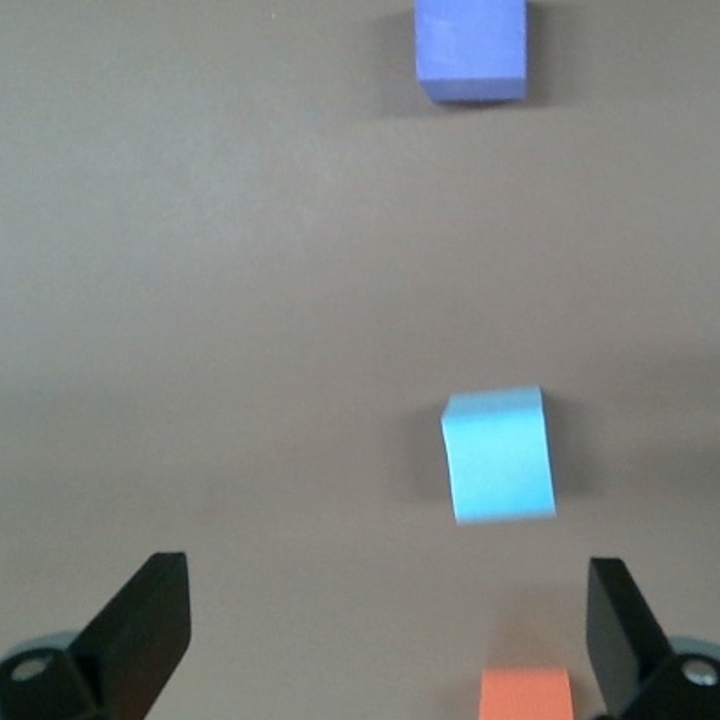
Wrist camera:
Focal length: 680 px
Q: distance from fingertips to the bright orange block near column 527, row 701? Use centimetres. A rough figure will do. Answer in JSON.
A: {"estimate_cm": 35}
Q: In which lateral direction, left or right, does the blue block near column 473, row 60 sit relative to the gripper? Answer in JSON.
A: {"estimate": "right"}
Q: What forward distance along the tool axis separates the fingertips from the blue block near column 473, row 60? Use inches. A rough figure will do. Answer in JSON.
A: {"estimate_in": 9}
